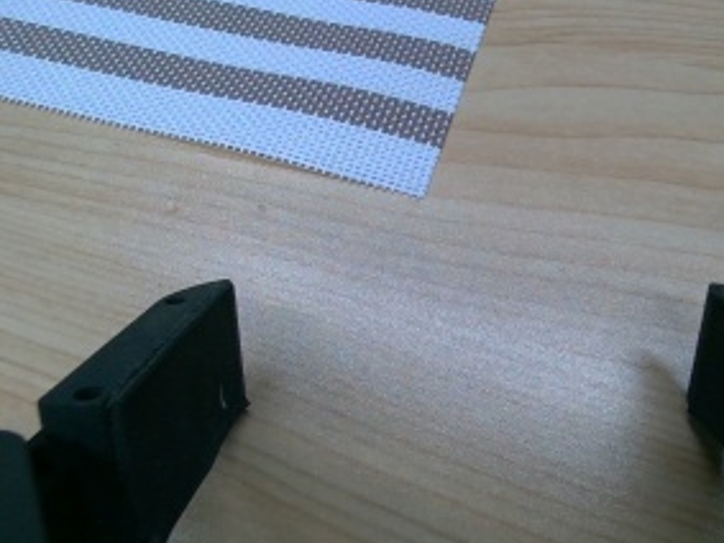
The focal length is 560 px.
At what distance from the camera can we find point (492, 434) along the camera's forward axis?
9.7 centimetres

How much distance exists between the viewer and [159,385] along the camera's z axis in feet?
0.221

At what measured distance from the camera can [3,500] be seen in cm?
5.2

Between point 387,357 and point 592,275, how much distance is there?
1.77 inches

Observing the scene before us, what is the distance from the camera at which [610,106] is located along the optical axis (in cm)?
13.1

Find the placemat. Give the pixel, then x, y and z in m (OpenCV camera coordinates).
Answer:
(259, 67), at (-0.026, -0.052, 0.145)

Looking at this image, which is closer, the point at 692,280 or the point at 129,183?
the point at 692,280

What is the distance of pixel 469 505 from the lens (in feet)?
0.301

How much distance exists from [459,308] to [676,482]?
4.9cm

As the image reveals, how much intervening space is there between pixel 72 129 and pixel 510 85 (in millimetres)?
107

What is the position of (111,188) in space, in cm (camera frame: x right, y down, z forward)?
(-5.6, -1.9, 13.1)

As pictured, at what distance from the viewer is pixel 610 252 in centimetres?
11.2

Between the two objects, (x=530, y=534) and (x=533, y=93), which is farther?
(x=533, y=93)

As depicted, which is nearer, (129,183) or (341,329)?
(341,329)

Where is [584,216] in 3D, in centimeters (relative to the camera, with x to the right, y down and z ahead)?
(4.8, -1.2, 11.6)

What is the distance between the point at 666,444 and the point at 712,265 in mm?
40

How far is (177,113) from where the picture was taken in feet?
0.459

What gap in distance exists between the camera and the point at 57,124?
0.464 ft
